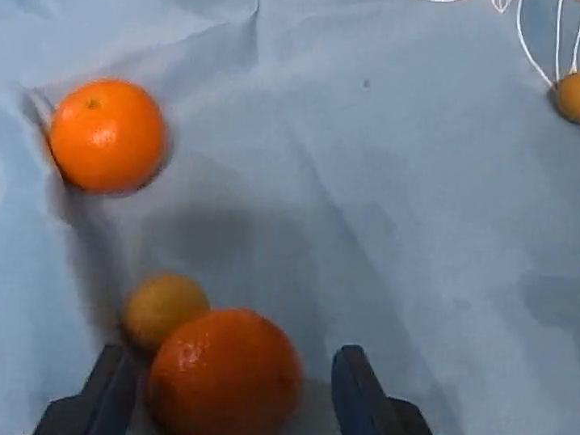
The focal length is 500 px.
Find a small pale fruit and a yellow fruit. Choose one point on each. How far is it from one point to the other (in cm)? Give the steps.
Small pale fruit: pixel (579, 96), depth ≈ 18.9 cm
Yellow fruit: pixel (166, 301), depth ≈ 14.4 cm
Difference across the image ≈ 20.1 cm
Depth difference = 18.9 - 14.4 = 4.5 cm
Total distance = sqrt(difference across the image^2 + depth difference^2) = sqrt(20.1^2 + 4.5^2) = 20.6 cm
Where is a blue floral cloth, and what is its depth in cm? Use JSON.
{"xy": [350, 27], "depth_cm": 22.6}
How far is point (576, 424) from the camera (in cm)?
13.1
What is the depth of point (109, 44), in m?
0.201
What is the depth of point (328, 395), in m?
0.147
